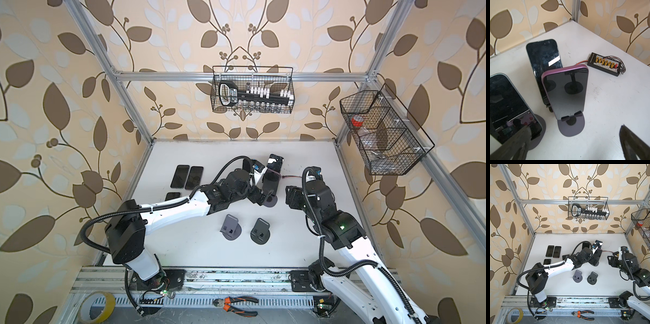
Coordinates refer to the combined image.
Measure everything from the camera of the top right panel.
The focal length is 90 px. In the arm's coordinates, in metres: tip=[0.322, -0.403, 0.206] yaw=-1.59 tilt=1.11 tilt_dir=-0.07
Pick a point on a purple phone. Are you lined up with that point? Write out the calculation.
Purple phone: at (567, 94)
Where the gripper would land if it went straight down: (569, 142)
Offset right in the picture ~ -0.011 m
Offset up in the picture ~ 0.060 m
Picture right, in the arm's axes = (cos(yaw), sin(yaw)) = (cos(-1.59), sin(-1.59)) = (-0.019, -1.000)
Picture up, in the arm's axes = (-sin(yaw), cos(yaw)) = (1.000, -0.019)
Move = offset right * picture right + offset up * picture up = -0.011 * (-0.019, -1.000) + 0.060 * (1.000, -0.019) = (0.060, 0.010) m
Target = tip + move = (0.322, -0.403) + (0.060, 0.010) = (0.382, -0.393) m
Length of the move = sqrt(0.060**2 + 0.010**2) = 0.061 m
Lined up (within 0.02 m)? 0.061 >= 0.02, so no
